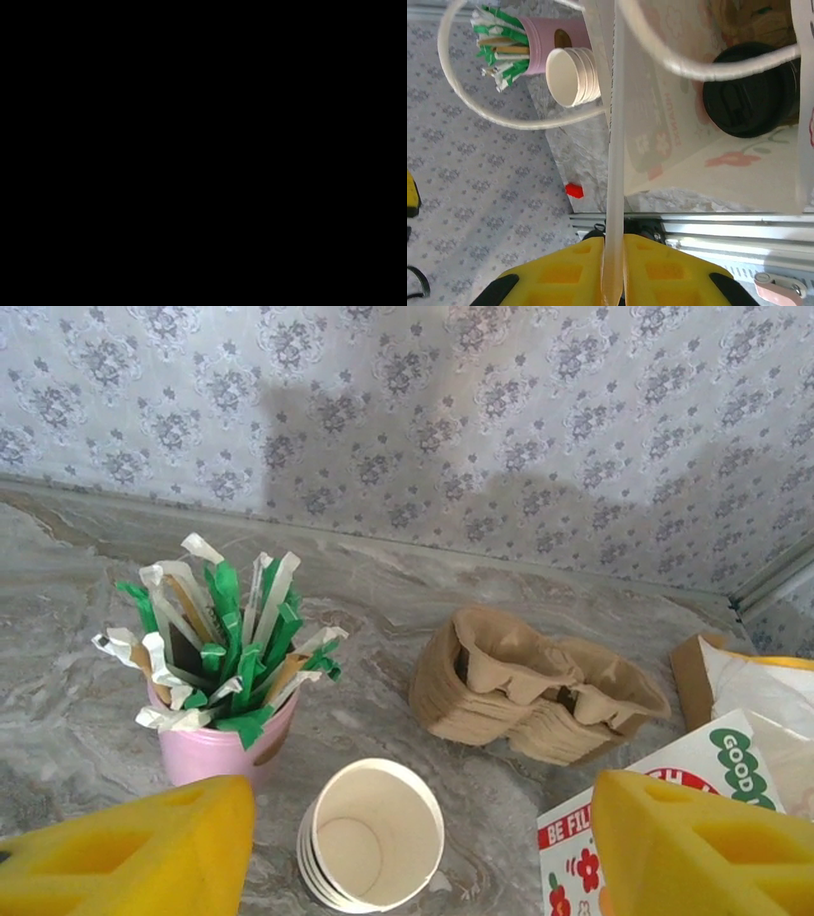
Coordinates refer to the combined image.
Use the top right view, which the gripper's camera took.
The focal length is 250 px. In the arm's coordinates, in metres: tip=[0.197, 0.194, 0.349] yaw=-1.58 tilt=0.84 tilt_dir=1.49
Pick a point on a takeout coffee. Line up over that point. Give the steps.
Takeout coffee: pixel (750, 89)
Spot straight below the gripper: (793, 124)
Gap right in the image ≈ -0.030 m
Gap up in the image ≈ 0.036 m
Image right, in the arm's axes = (cos(yaw), sin(yaw)) = (cos(-1.58), sin(-1.58)) = (-0.009, -1.000)
Image up, in the arm's axes = (-sin(yaw), cos(yaw)) = (1.000, -0.009)
Move = gap right × image right + gap up × image up = -0.030 × (-0.009, -1.000) + 0.036 × (1.000, -0.009) = (0.036, 0.030) m
New position = tip + move = (0.197, 0.194) + (0.036, 0.030) = (0.233, 0.224) m
Length of the move = √(0.036² + 0.030²) = 0.047 m
Already lined up (within 0.02 m)? 0.047 ≥ 0.02, so no
